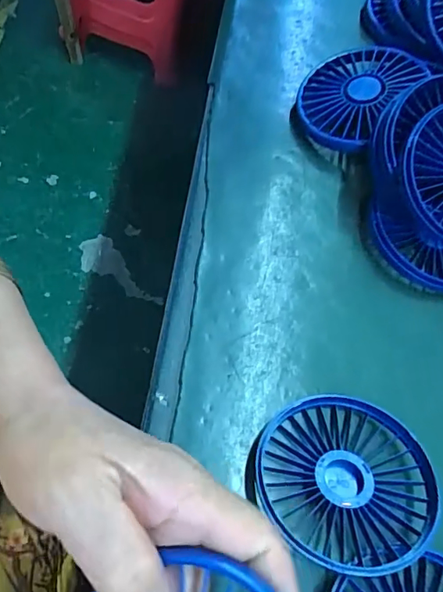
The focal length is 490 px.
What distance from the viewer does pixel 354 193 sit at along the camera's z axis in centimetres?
36.0

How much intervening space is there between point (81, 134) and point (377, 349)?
1.100 metres

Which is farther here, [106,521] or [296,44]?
[296,44]

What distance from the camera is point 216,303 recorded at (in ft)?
1.001

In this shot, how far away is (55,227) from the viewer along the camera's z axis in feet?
3.615

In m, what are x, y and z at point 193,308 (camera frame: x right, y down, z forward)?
(-0.019, 0.008, 0.300)

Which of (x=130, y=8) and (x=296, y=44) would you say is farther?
(x=130, y=8)

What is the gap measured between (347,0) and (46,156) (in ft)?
2.912

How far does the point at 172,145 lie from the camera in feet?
4.136

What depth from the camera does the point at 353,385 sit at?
29.2 cm

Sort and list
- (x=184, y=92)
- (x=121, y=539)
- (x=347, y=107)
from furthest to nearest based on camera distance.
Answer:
(x=184, y=92) → (x=347, y=107) → (x=121, y=539)

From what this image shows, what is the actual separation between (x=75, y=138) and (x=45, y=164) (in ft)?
0.361

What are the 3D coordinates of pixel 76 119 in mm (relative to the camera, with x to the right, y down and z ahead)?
(-373, -445, 1235)

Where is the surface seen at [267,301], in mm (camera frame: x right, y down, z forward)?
(26, 4, 311)

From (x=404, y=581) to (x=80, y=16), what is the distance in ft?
4.460

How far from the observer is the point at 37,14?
127.5cm

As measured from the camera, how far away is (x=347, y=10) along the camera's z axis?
0.454 meters

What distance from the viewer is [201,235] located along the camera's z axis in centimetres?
32.9

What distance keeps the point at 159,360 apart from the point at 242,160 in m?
0.162

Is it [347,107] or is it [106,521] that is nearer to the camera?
[106,521]

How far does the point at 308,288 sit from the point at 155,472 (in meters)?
0.190

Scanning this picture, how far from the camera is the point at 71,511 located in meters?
0.142

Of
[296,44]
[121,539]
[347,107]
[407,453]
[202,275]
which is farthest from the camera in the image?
[296,44]
